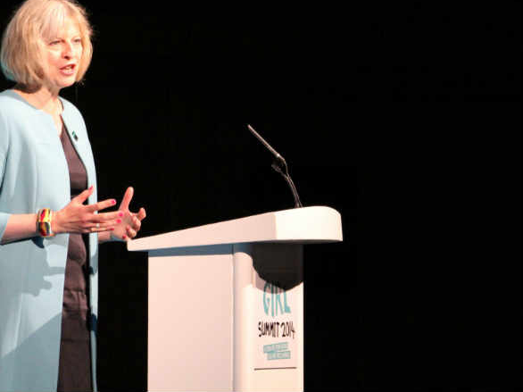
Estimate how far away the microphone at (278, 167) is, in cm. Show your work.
Opposite edges: (250, 124), (301, 207)
True size across the line of sight ≈ 22.5 cm
Apparent size = √((301 − 250)² + (207 − 124)²) = 97 px
Focal length ≈ 3070 px
Distance = focal length × true size ÷ apparent size = 3070 × 22.5 ÷ 97 = 712.1 cm
